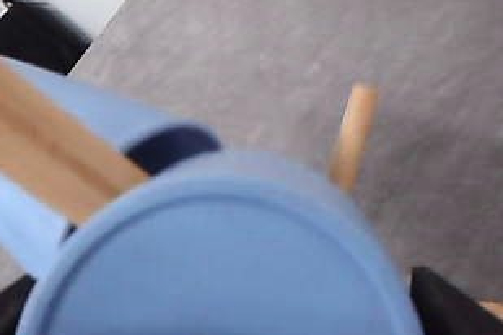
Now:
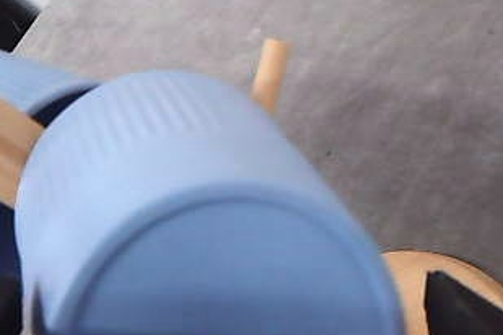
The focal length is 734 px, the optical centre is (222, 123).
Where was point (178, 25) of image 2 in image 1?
[234, 58]
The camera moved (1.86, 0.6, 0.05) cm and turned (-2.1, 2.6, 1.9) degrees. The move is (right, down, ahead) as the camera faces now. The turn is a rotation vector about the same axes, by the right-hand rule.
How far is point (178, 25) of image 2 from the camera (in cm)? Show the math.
Same point in image 1: (234, 58)
Lens distortion: small
With the camera's turn undone = (234, 58) rotated by (2.1, -2.6, -1.9) degrees = (198, 31)
Shift in x = 198 - 178 = 20 px
Pixels from centre = 198 - 222 = -24 px
Depth = (focal length * move right - pixels from centre * move ahead) / shift = (734 * 1.86 - (-24) * 0.05) / 20 = (1365.24 - (-1.2)) / 20 = 1366.44 / 20 = 68.3 cm
